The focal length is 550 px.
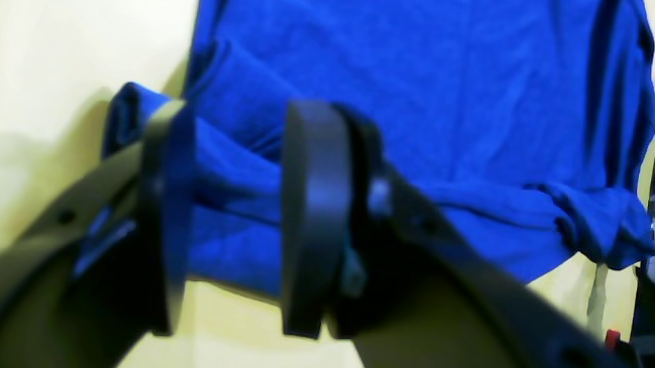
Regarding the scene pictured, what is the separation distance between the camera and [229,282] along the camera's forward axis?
7.10 inches

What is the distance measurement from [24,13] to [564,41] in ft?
1.24

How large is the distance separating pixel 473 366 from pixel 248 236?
0.364 ft

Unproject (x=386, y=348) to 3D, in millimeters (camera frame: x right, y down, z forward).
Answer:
(9, 27, 93)

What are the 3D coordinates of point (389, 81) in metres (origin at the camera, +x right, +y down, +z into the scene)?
(0.027, -0.046, 0.251)

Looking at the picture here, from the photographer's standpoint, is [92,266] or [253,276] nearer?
[92,266]

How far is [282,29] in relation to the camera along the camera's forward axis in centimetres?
19.5

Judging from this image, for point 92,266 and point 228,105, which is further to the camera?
point 228,105

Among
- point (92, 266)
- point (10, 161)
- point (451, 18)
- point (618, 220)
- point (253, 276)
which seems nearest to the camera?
point (92, 266)

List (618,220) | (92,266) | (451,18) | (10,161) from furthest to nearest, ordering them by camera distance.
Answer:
(618,220) > (451,18) > (10,161) > (92,266)

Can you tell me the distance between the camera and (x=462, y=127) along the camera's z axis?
30.6 cm

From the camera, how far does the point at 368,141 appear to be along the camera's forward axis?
3.69 inches

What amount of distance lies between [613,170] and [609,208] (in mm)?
96

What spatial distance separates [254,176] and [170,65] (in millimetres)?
43

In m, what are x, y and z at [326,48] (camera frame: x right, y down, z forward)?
(-0.001, -0.053, 0.216)

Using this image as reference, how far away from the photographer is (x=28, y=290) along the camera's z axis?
6.7 cm

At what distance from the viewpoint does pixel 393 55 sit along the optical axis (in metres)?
0.25

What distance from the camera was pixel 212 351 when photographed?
189mm

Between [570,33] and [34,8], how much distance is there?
386 millimetres

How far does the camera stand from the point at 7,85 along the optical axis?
125 mm

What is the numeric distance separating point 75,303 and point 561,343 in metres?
0.06

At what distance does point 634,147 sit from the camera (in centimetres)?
54.7

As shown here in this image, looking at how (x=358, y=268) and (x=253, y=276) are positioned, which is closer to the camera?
(x=358, y=268)
